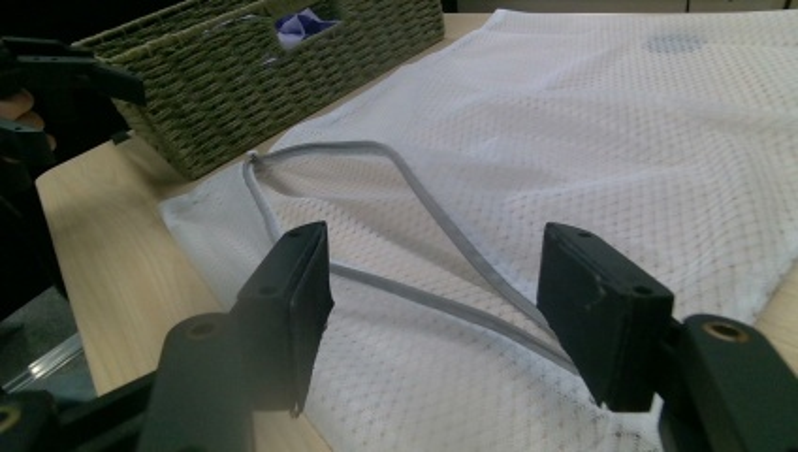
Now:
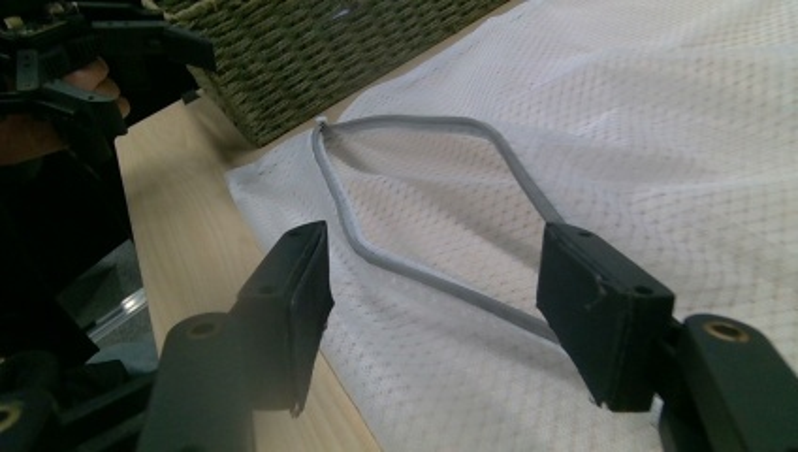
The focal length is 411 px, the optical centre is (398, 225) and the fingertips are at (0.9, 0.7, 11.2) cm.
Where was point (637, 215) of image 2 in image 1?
[507, 213]
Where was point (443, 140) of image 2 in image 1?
[360, 166]
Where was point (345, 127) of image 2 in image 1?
[273, 157]
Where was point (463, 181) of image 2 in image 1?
[375, 197]
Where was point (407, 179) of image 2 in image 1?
[328, 199]
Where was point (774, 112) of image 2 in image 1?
[605, 135]
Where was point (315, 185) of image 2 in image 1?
[247, 209]
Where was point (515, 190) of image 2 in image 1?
[415, 202]
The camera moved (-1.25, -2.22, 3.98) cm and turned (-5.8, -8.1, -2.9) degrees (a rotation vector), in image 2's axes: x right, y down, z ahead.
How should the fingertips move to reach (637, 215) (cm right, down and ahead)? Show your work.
In image 1: (507, 213)
Lens distortion: small
Without the rotation = (507, 213) rotated by (5.8, 8.1, 2.9) degrees = (575, 177)
Parallax in x = 575 - 637 = -62 px
Pixels from centre = 575 - 398 = 177 px
Depth = (focal length * move right - pixels from centre * move ahead) / parallax = (411 * (-1.25) - 177 * 3.98) / (-62) = (-513.75 - 704.46) / (-62) = -1218.21 / (-62) = 19.6 cm
Right of the camera = (x - centre x) * depth / focal length = (637 - 398) * 19.6 / 411 = 11.4 cm
Down from the camera = (y - centre y) * depth / focal length = (215 - 225) * 19.6 / 411 = -0.5 cm
From the fingertips = (right, down, depth) - fingertips = (11.4, -0.5, 19.6) - (0.9, 0.7, 11.2) = (10.5, -1.2, 8.4) cm
Would the fingertips close on that exact spot? no
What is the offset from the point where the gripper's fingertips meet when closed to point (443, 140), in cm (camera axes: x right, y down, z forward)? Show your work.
In image 1: (360, 166)
Lens distortion: small
Without the rotation = (360, 166) rotated by (5.8, 8.1, 2.9) degrees = (422, 123)
Parallax in x = 422 - 443 = -21 px
Pixels from centre = 422 - 398 = 24 px
Depth = (focal length * move right - pixels from centre * move ahead) / parallax = (411 * (-1.25) - 24 * 3.98) / (-21) = (-513.75 - 95.52) / (-21) = -609.27 / (-21) = 29.0 cm
Right of the camera = (x - centre x) * depth / focal length = (443 - 398) * 29.0 / 411 = 3.2 cm
Down from the camera = (y - centre y) * depth / focal length = (140 - 225) * 29.0 / 411 = -6.0 cm
From the fingertips = (right, down, depth) - fingertips = (3.2, -6.0, 29.0) - (0.9, 0.7, 11.2) = (2.3, -6.7, 17.8) cm
Would the fingertips close on that exact spot? no
